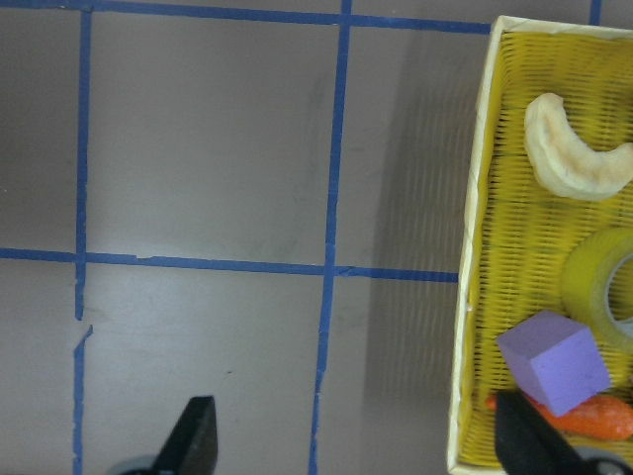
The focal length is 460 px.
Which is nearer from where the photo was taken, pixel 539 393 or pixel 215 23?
pixel 539 393

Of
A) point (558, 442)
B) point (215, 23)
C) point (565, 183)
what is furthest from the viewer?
point (215, 23)

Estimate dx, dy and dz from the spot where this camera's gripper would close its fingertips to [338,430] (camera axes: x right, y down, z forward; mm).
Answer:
(9, 139, 310)

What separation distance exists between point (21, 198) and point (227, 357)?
255 mm

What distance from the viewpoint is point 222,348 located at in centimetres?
46.1

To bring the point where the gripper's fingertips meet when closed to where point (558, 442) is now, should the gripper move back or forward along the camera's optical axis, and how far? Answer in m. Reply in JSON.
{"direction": "back", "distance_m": 0.047}

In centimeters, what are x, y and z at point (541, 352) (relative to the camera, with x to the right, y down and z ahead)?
(18.9, 9.6, 38.8)

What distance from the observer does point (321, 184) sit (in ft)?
1.460

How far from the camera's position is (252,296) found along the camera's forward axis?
1.496 feet

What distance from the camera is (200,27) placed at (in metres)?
0.429

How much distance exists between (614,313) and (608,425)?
0.106 meters

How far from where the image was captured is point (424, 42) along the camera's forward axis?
432mm

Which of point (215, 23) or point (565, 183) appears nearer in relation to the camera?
point (565, 183)

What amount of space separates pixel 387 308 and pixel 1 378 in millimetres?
398

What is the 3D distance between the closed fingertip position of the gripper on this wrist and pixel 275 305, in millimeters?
302

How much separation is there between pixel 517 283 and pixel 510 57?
0.210m

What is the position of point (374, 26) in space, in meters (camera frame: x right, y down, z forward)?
(0.053, -0.200, 0.430)

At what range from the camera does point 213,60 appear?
432 millimetres

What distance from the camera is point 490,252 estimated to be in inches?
17.58

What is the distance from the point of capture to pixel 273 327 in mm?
459

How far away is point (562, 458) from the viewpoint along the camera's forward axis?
11.0 cm

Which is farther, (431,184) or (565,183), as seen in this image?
(431,184)

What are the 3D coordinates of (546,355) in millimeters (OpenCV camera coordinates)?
(193, 99, 387)

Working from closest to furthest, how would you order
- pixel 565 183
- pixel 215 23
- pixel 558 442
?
pixel 558 442 → pixel 565 183 → pixel 215 23

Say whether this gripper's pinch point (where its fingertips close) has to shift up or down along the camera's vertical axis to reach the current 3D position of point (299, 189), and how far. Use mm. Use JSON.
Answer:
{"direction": "up", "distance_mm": 106}

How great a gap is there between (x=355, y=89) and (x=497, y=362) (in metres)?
0.300

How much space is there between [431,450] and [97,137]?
0.458 m
